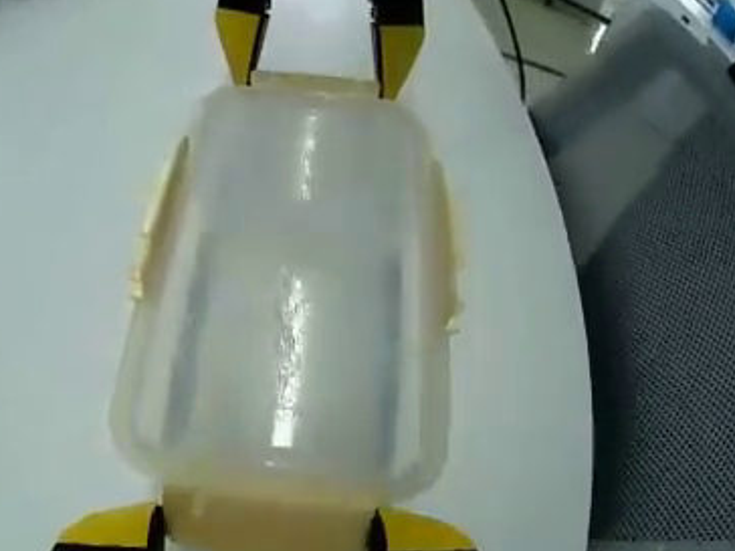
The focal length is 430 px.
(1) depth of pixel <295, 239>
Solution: Around 7.8 in
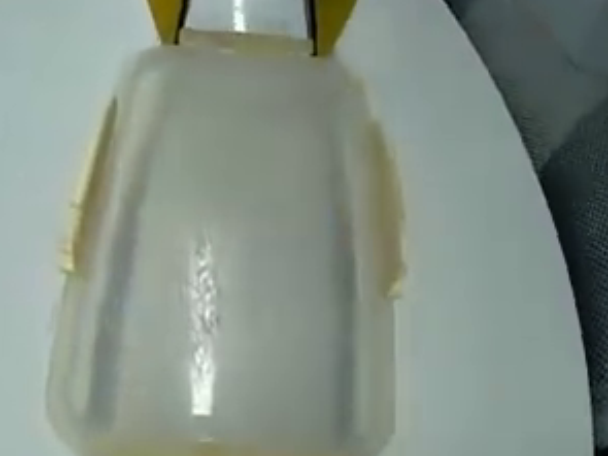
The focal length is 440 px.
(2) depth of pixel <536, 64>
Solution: Around 12.7 in
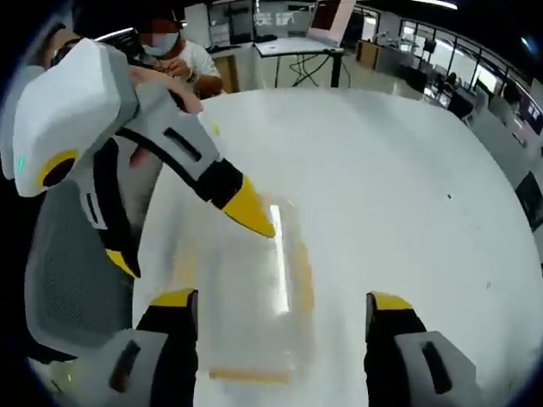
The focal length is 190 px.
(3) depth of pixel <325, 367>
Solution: Around 5.8 in
